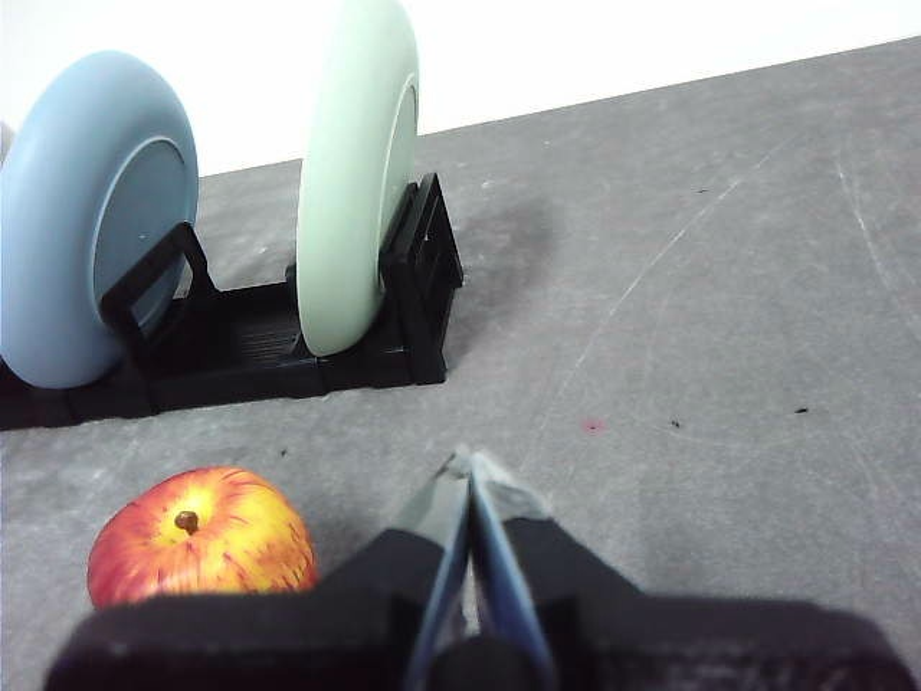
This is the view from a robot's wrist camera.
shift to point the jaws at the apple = left 8.5 centimeters and down 6.1 centimeters
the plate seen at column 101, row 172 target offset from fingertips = left 18.2 centimeters, up 3.5 centimeters and forward 21.6 centimeters
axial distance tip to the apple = 6.0 centimeters
